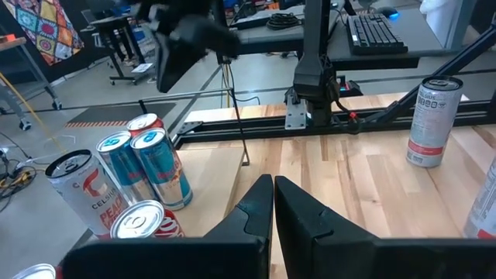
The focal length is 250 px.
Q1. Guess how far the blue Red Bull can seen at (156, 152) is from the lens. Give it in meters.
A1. 0.359 m.

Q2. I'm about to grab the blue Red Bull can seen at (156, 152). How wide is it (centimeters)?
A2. 5.1 cm.

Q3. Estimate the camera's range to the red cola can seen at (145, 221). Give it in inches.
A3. 9.9 in.

